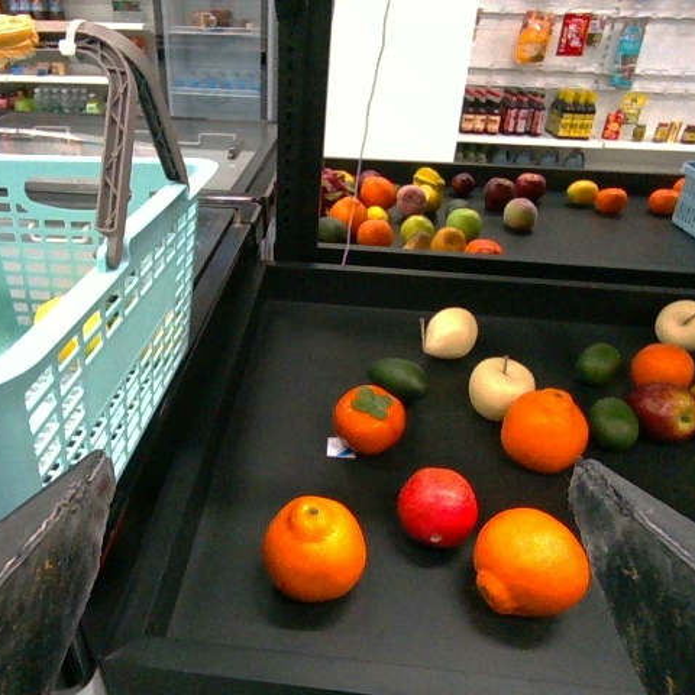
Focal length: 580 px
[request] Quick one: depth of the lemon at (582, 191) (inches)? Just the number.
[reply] 64.4
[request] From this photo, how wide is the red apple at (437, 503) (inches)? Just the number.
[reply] 3.1
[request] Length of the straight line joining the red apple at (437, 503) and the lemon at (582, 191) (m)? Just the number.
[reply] 1.414
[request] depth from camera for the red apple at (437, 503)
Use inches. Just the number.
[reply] 22.1
